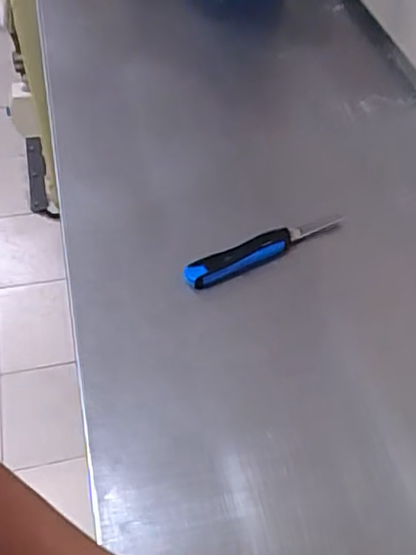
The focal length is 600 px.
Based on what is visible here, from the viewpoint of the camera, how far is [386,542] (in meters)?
0.565

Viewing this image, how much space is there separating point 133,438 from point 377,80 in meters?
0.776

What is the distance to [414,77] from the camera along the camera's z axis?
3.585ft

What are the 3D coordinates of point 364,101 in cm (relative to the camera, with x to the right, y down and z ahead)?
(26.9, -30.2, 104.6)

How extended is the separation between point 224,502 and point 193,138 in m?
0.661

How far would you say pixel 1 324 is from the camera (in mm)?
1773

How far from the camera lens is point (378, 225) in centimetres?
82.8

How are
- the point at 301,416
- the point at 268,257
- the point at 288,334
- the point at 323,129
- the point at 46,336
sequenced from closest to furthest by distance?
the point at 301,416, the point at 288,334, the point at 268,257, the point at 323,129, the point at 46,336

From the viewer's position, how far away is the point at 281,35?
3.832ft

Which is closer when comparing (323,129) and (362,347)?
(362,347)

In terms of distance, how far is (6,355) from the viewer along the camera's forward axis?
169.1 cm

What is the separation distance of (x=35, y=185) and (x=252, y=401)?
5.585ft

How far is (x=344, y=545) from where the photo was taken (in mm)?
554

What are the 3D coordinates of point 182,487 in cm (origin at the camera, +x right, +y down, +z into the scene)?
(-2.5, 20.4, 57.4)

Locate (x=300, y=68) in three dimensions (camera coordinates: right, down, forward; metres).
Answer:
(0.166, -0.371, 1.097)

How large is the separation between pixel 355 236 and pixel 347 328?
0.156 m

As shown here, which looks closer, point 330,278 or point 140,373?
point 140,373

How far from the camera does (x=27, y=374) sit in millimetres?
1640

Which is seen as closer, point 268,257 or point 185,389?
point 185,389

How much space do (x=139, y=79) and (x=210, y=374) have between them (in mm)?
613

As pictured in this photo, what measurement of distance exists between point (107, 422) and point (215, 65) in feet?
2.435

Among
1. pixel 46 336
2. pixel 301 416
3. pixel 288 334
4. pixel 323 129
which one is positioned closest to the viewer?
pixel 301 416

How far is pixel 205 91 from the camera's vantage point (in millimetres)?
1081
